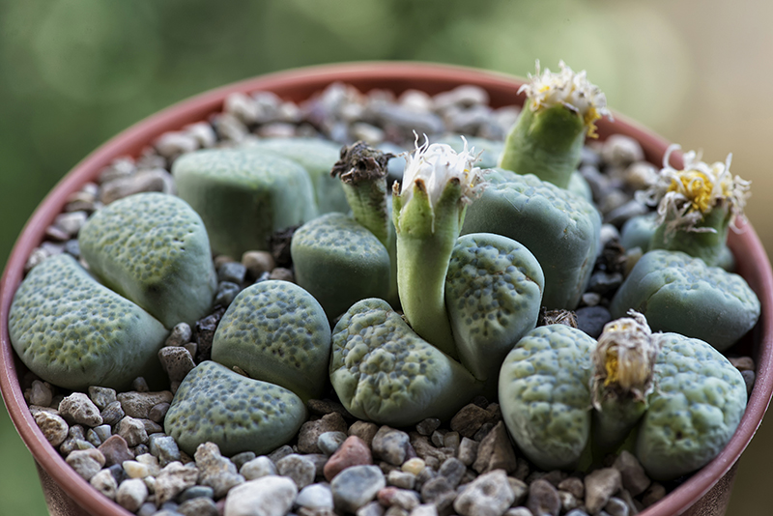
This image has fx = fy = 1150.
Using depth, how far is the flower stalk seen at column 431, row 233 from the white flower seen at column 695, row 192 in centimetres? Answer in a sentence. The flower stalk seen at column 431, row 233 and the white flower seen at column 695, row 192 sit about 4.8 cm from each other.
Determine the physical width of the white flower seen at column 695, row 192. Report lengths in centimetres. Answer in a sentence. From the image, the width of the white flower seen at column 695, row 192 is estimated at 1.7 cm.
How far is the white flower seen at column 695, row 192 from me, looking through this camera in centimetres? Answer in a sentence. The picture puts the white flower seen at column 695, row 192 at a depth of 17.4 cm.
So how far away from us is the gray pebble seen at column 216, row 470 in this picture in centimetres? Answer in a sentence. Seen from the camera, the gray pebble seen at column 216, row 470 lies at a depth of 15.2 cm.
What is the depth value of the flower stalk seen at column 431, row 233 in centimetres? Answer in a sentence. The camera is separated from the flower stalk seen at column 431, row 233 by 15.0 cm.
